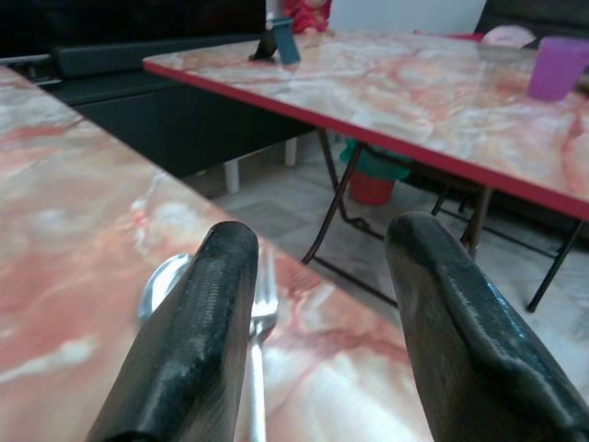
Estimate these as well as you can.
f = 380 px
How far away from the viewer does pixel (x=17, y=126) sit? 41.1 cm.
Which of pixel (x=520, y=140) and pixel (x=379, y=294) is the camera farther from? Pixel (x=379, y=294).
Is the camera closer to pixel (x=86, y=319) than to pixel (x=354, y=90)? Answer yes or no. Yes.
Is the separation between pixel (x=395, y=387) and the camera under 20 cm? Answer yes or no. Yes.
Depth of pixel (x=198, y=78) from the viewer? 62.7 cm.
